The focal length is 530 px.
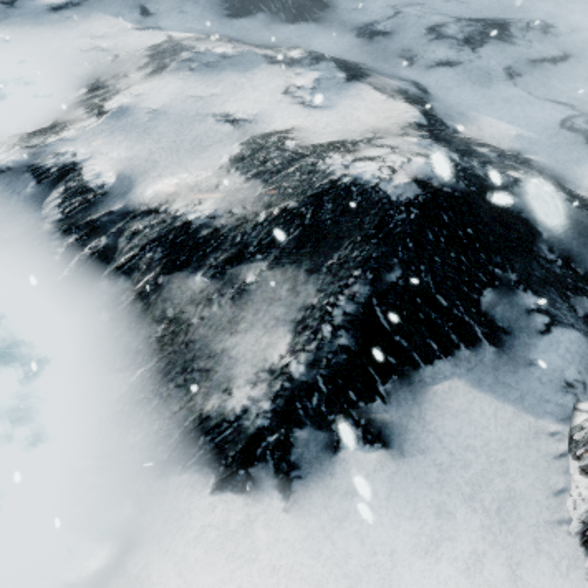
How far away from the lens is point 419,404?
365 centimetres

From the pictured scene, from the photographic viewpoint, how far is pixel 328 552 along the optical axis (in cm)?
304

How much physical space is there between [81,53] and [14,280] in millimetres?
5434

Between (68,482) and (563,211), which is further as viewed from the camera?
(563,211)

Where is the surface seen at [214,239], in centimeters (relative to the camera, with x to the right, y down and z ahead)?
(-68, -47, 478)

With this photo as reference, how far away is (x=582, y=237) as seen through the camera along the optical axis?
4.70 m

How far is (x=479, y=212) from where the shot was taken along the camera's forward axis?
461cm

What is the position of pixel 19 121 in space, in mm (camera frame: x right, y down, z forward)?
(-3545, -2211, 7327)

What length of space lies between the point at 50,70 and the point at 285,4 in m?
4.33

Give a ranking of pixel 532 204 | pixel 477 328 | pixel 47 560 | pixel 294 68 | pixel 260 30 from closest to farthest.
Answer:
1. pixel 47 560
2. pixel 477 328
3. pixel 532 204
4. pixel 294 68
5. pixel 260 30

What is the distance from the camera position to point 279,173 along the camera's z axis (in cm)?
519

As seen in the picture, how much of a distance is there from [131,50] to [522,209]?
22.5ft

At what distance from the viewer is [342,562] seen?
2989 millimetres

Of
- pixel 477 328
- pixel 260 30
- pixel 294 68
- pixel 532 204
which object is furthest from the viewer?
pixel 260 30

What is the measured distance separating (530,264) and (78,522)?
392 centimetres

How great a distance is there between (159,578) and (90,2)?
10.7m

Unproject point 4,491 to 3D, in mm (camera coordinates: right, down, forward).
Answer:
(-1931, 1337, 3629)

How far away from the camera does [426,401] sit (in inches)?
144

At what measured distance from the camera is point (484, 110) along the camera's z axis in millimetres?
7228

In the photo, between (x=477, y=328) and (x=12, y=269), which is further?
(x=12, y=269)

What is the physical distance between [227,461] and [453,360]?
1.76 m

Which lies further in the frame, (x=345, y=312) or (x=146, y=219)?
(x=146, y=219)

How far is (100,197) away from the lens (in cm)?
557
